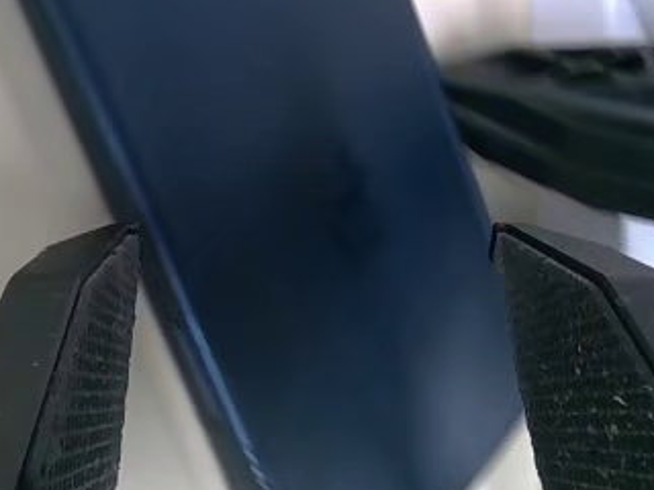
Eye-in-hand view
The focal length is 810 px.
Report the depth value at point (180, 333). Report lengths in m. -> Around 0.106 meters.
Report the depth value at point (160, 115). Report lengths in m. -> Around 0.102 meters.
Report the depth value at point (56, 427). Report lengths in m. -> Around 0.064 meters.
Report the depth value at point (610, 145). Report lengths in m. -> Around 0.145 meters.
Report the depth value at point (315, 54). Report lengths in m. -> Around 0.126 meters.
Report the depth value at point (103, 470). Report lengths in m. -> Around 0.079 meters.
